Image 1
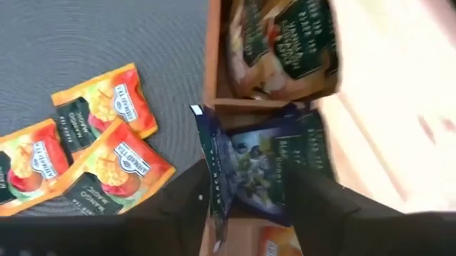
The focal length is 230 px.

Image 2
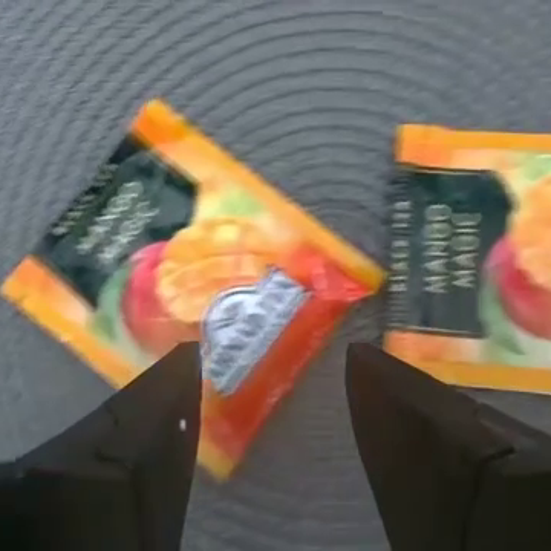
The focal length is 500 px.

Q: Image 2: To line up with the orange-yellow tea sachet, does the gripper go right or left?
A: left
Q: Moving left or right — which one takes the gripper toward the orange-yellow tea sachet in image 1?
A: left
